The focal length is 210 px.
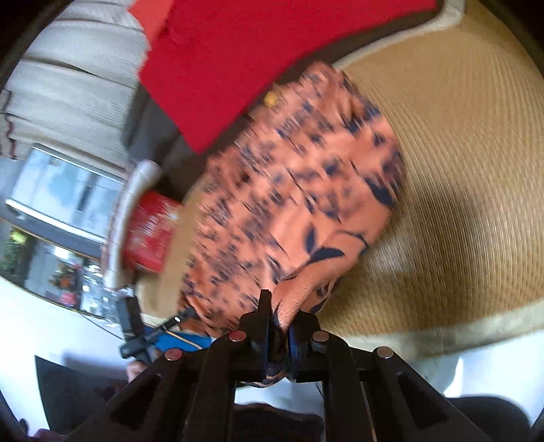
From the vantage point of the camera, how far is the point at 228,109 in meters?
0.49

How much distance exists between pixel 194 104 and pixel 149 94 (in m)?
0.28

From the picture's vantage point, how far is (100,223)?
111.3 centimetres

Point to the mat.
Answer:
[459,170]

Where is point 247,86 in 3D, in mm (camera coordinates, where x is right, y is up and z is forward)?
(-70, 388, 428)

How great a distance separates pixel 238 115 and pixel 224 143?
0.354 ft

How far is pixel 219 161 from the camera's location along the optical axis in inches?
18.71

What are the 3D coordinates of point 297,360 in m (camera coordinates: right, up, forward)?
(0.008, -0.044, 0.066)

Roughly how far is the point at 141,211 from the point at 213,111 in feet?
1.61

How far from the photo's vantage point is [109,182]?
3.699 ft

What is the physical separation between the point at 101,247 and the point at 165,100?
4.076 ft

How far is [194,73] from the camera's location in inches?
17.31

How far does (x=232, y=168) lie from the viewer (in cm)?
39.9

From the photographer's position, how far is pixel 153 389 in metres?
0.05

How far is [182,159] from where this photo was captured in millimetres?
679

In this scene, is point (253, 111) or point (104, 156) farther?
point (104, 156)

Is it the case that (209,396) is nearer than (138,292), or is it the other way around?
(209,396)

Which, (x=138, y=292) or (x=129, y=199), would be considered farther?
(x=138, y=292)
